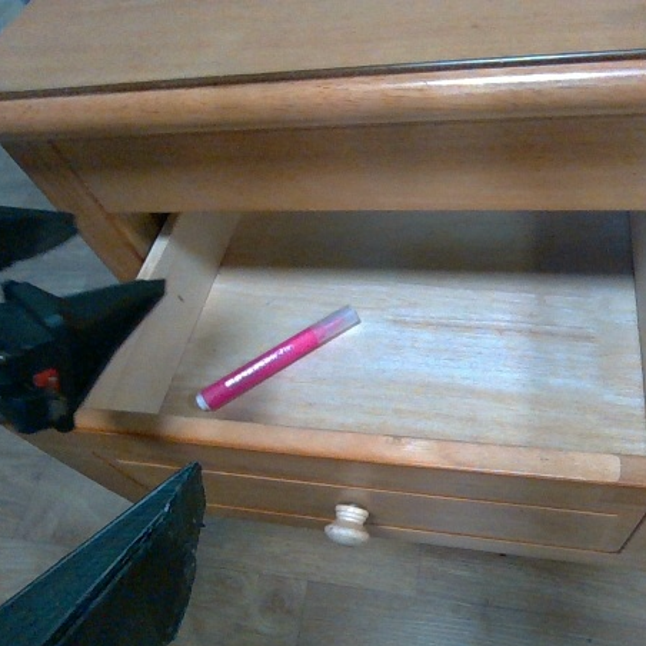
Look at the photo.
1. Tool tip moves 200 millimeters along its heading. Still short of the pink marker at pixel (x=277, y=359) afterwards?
yes
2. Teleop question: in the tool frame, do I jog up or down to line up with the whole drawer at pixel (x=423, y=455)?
down
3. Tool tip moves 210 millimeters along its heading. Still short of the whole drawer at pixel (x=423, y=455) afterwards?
no
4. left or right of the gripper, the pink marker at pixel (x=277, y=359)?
left
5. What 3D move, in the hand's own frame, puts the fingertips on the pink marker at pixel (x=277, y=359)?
83 millimeters to the left, then 142 millimeters down, then 276 millimeters forward
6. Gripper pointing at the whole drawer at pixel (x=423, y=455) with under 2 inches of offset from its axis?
no
